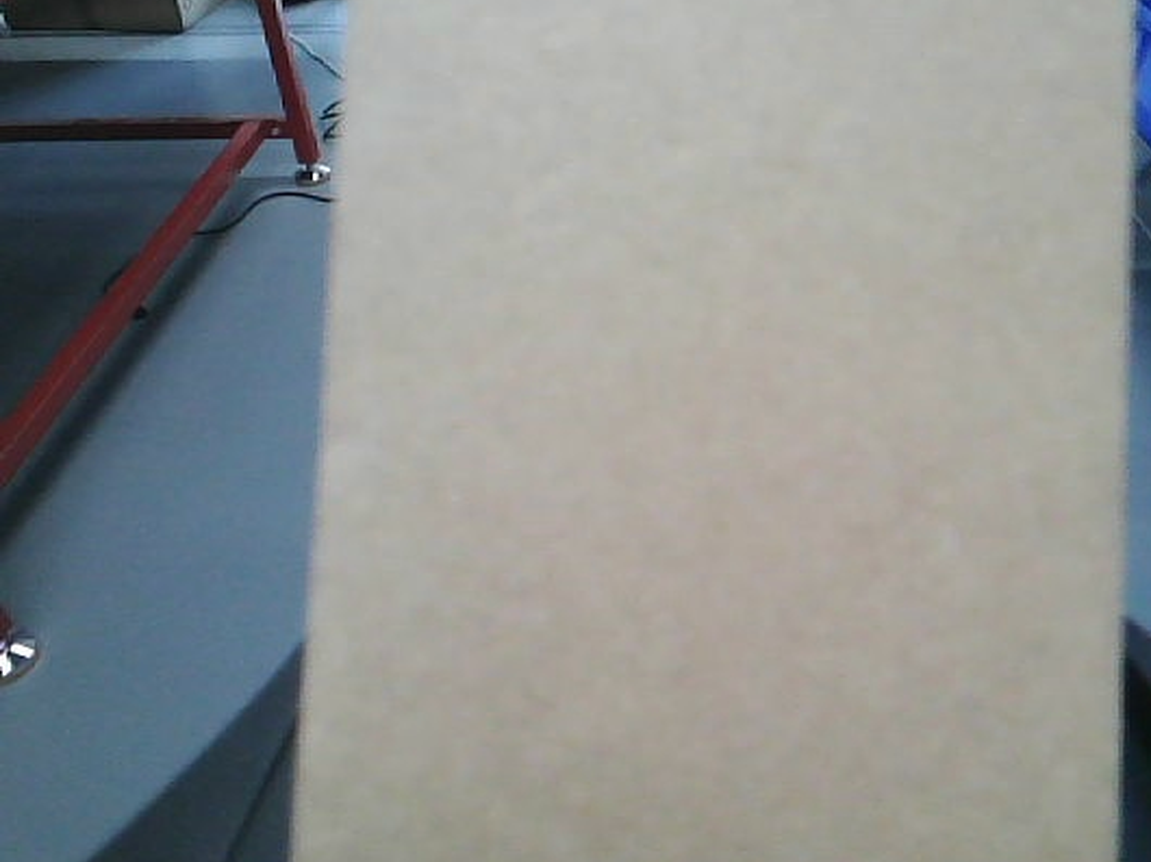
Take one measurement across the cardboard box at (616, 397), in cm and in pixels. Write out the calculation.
Actual size ≈ 5.3 cm
Edge pixels: (324, 392), (1126, 406)
Size in the image = √((1126 − 324)² + (406 − 392)²) = 802 px
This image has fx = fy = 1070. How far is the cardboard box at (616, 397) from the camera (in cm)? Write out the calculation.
Depth = focal length × actual size / size in the image = 1070 × 5.3 / 802 = 7.1 cm
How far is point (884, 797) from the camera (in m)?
0.069
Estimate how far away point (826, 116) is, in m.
0.073
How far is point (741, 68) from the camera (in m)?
0.073
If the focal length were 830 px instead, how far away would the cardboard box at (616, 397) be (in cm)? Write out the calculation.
Depth = focal length × actual size / size in the image = 830 × 5.3 / 802 = 5.5 cm
